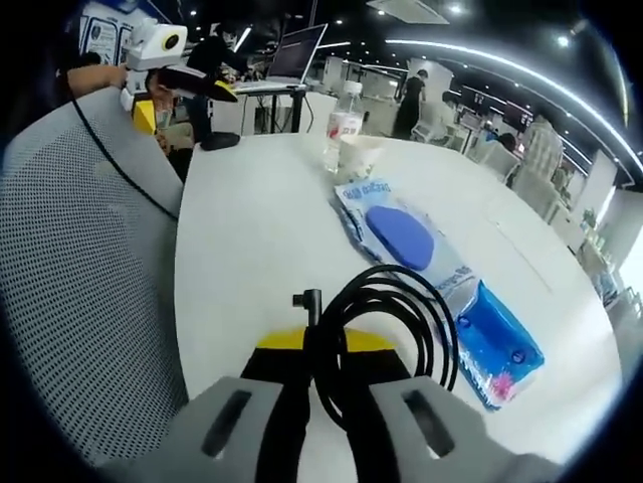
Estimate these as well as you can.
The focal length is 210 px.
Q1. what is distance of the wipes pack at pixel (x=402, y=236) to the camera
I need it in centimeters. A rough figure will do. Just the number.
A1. 26

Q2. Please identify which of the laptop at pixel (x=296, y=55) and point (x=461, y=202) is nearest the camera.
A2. point (x=461, y=202)

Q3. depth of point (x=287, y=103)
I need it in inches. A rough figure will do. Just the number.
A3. 60

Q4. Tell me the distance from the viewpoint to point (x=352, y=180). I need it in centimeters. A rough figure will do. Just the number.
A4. 34

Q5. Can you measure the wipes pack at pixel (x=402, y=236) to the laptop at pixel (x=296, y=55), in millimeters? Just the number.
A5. 722

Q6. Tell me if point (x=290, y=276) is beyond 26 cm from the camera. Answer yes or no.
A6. no

